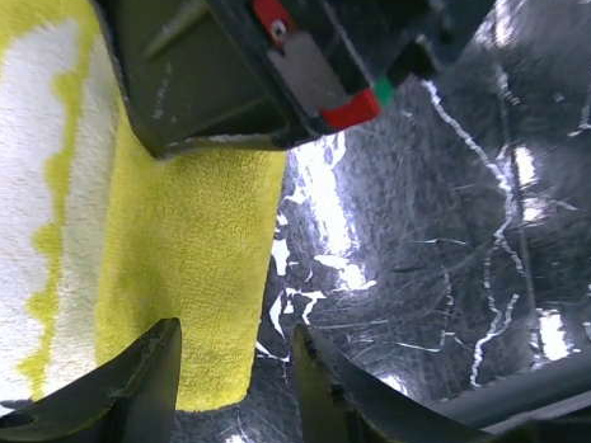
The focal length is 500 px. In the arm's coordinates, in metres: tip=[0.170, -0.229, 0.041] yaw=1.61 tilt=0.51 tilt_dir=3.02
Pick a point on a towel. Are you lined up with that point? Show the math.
Towel: at (14, 236)
Going straight down, the gripper lands at: (234, 319)
Error right in the image ≈ -0.068 m
Error up in the image ≈ 0.027 m
Image right, in the arm's axes = (cos(yaw), sin(yaw)) = (cos(1.61), sin(1.61)) = (-0.039, 0.999)
Image up, in the arm's axes = (-sin(yaw), cos(yaw)) = (-0.999, -0.039)
Move = error right × image right + error up × image up = -0.068 × (-0.039, 0.999) + 0.027 × (-0.999, -0.039) = (-0.024, -0.069) m
Goal = tip + move = (0.170, -0.229) + (-0.024, -0.069) = (0.146, -0.298) m
Length of the move = √((-0.024)² + (-0.069)²) = 0.073 m
Lined up (within 0.02 m)? 0.073 ≥ 0.02, so no
